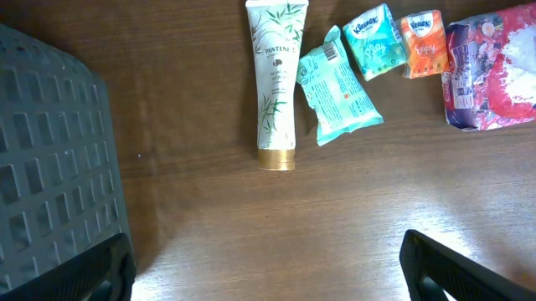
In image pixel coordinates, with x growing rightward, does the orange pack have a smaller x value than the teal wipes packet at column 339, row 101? no
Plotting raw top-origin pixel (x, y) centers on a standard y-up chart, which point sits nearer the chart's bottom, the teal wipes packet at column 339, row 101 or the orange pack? the orange pack
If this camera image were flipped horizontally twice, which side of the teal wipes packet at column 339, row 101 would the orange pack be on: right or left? right
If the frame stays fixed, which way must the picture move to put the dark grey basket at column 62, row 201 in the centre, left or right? right
